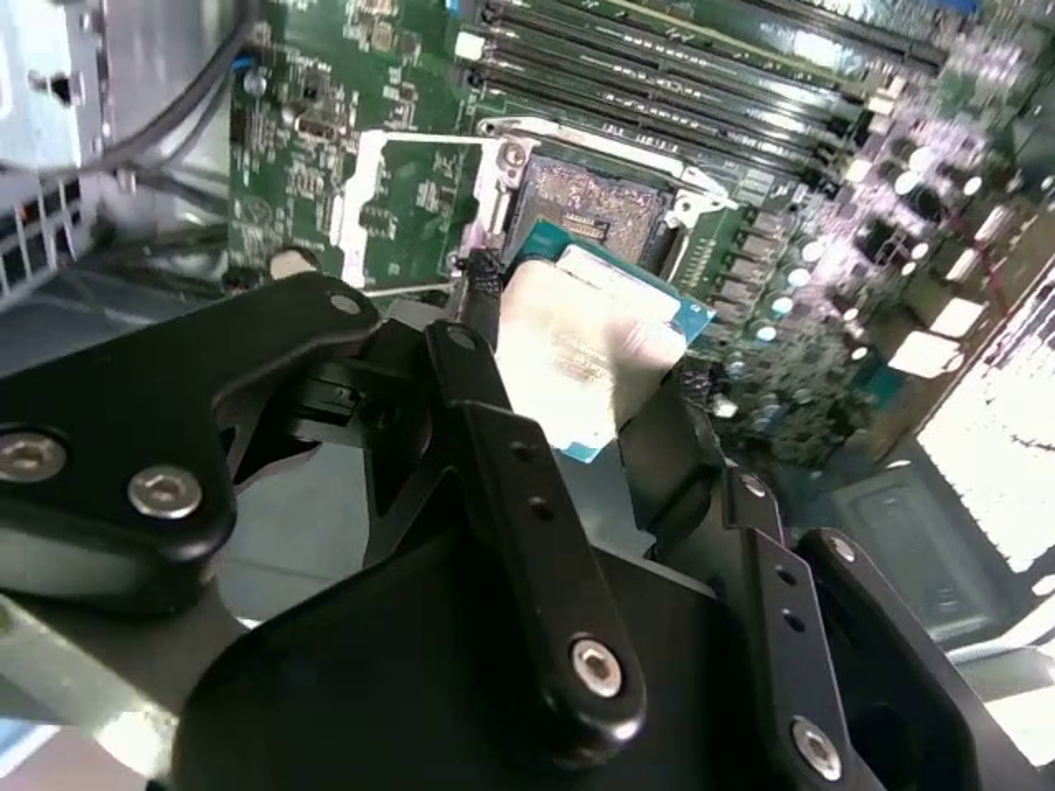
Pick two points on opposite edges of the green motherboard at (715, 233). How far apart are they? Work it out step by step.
True size ≈ 31.6 cm
Edges: (231, 233), (1019, 233)
Apparent size = 1019 - 231 = 788 px
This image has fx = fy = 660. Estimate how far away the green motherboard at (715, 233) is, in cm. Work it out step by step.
Depth = focal length × true size / apparent size = 660 × 31.6 / 788 = 26.5 cm
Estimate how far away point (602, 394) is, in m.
0.156
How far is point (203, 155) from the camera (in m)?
0.271
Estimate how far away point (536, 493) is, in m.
0.080
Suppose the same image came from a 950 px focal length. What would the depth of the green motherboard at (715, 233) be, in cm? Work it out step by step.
Depth = focal length × true size / apparent size = 950 × 31.6 / 788 = 38.1 cm
